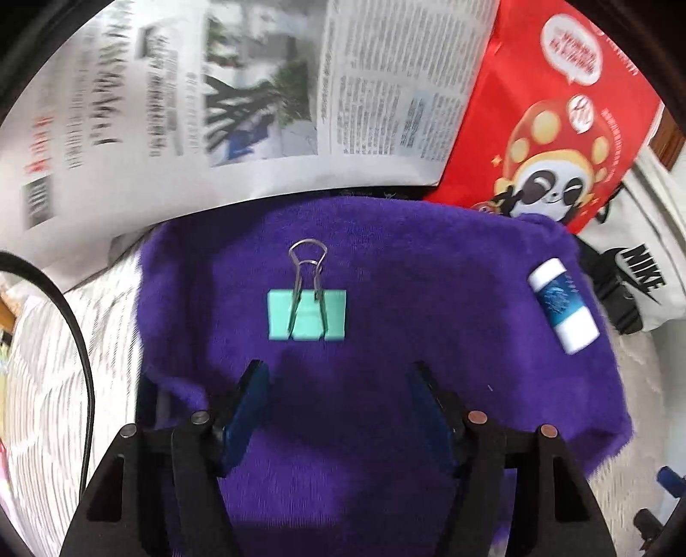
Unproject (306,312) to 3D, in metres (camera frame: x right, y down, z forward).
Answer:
(-0.017, 0.009, 0.144)

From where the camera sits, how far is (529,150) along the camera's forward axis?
12.6 cm

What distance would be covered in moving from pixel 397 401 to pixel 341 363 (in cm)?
3.7

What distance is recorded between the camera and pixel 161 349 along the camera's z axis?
0.397 ft

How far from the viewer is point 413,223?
16.3cm

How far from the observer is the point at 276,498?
10.0 centimetres

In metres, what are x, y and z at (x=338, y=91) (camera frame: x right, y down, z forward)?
(0.000, -0.105, 0.104)

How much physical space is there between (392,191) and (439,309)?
0.087m

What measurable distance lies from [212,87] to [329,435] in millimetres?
183

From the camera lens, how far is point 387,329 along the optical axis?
15.2 cm

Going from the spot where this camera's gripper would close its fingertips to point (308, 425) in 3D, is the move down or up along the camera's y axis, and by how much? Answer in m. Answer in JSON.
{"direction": "down", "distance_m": 0.030}

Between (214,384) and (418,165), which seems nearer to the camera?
(214,384)

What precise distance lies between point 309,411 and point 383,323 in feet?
0.217

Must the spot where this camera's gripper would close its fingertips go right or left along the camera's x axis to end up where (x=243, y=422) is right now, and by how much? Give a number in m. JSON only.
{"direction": "left", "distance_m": 0.033}

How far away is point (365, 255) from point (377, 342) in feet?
0.188

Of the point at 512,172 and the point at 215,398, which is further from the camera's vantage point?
the point at 512,172

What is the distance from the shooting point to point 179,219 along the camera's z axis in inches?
5.34

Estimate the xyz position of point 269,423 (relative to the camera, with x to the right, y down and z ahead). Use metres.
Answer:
(-0.035, 0.064, 0.119)

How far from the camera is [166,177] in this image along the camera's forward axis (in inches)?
4.00

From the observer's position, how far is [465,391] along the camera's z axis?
0.137 meters

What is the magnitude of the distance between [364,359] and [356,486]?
7.0 cm

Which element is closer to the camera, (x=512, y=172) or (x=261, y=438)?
(x=261, y=438)

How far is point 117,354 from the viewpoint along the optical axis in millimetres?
119

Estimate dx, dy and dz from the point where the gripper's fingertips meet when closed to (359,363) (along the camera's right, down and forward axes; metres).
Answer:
(0.012, 0.001, 0.010)

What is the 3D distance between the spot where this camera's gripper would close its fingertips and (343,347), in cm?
1.5
